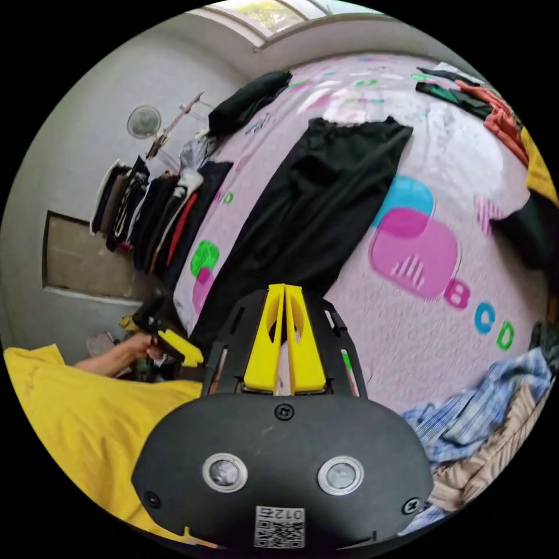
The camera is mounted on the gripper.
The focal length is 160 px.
camera to the spot at x=419, y=270 longer than camera to the spot at x=180, y=310? Return a boolean. False
camera to the spot at x=399, y=331 longer than camera to the spot at x=353, y=281? Return a boolean. False
camera to the spot at x=265, y=201 longer than camera to the spot at x=388, y=246? Return a boolean. True
Can you estimate how far the spot at x=372, y=205 is from the spot at x=388, y=246 (meters)? 0.071 meters or so.
What's the depth of the spot at x=372, y=205 in this frame (meters)? It's 0.216 meters away.
how far is it the spot at x=419, y=270 to the spot at x=265, y=201
[meters] Around 0.324 meters.
In three-dimensional space, how far apart are the spot at x=180, y=310 and the spot at x=399, y=331 (meters)? approx 0.587 meters
